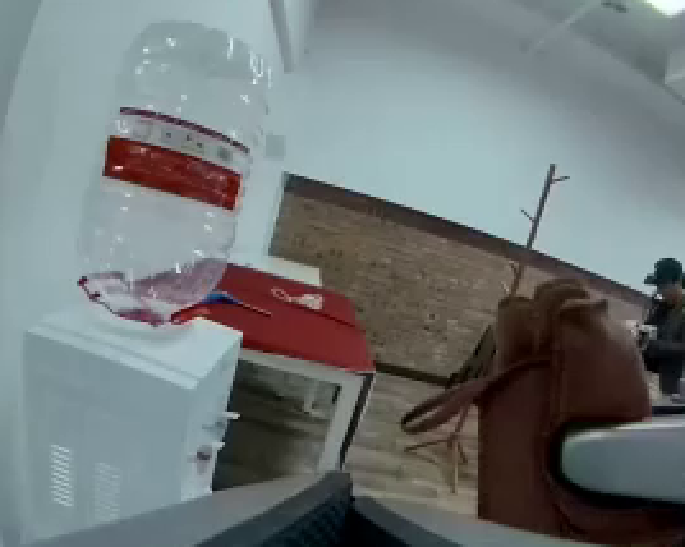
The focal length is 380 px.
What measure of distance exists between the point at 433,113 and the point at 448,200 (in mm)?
683

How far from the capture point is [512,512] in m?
0.13

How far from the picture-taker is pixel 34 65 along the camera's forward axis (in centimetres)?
52.3

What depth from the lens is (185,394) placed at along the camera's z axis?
468 millimetres

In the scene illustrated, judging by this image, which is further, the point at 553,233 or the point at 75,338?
the point at 553,233

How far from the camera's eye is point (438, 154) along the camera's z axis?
2.91 m

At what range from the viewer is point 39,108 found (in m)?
0.58

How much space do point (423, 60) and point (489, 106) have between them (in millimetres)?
625

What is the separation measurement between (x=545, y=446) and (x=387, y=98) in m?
3.05

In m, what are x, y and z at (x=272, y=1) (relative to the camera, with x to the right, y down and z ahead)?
(-0.345, -1.358, 1.714)

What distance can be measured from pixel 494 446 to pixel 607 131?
3.73 m

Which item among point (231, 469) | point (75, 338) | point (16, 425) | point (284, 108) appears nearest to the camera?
point (75, 338)

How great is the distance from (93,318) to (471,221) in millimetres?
2886

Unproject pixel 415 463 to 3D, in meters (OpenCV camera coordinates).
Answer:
(0.397, 1.029, 1.911)

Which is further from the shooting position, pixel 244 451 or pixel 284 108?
pixel 284 108

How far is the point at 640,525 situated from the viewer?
0.12 m

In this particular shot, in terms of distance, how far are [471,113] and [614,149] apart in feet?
4.41

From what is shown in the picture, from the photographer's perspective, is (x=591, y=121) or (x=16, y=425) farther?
(x=591, y=121)

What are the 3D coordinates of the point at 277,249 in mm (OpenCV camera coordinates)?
(-526, -200, 3090)

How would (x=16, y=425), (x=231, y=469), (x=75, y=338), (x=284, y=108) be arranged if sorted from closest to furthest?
(x=75, y=338) → (x=16, y=425) → (x=231, y=469) → (x=284, y=108)

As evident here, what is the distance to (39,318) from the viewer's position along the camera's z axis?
0.72 meters

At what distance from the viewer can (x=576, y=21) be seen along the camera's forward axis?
2306mm

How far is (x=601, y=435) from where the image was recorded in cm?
12.2
